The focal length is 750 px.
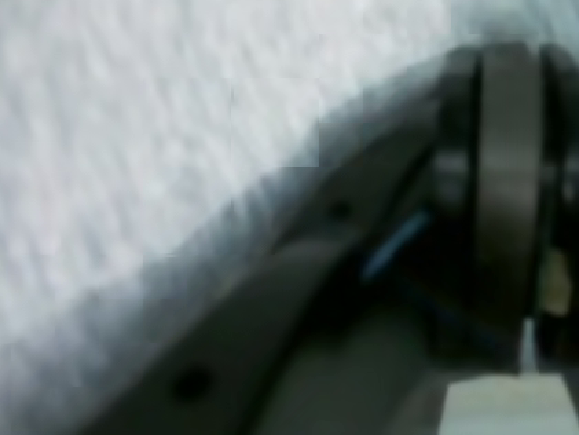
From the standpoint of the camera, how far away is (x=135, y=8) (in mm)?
111

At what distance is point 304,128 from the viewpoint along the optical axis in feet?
0.377

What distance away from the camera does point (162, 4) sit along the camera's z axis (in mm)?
111

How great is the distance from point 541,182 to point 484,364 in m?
0.028

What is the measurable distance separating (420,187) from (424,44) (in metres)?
0.033

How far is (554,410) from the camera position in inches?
5.03

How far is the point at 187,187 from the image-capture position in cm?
11.5

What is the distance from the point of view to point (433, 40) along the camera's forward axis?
4.53 inches

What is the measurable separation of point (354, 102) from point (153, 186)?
3.0 centimetres

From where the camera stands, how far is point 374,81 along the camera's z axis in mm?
115

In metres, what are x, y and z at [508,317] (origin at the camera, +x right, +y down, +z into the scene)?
(0.028, 0.013, 0.097)

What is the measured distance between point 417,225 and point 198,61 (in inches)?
1.67

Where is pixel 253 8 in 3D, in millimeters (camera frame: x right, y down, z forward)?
(-5, -30, 112)

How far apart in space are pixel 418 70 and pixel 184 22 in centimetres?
3.4

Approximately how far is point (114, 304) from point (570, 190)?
0.214 ft

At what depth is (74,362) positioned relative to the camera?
0.117 m

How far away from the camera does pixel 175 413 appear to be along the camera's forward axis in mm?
67

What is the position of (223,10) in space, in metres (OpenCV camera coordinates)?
(-0.009, -0.030, 0.112)
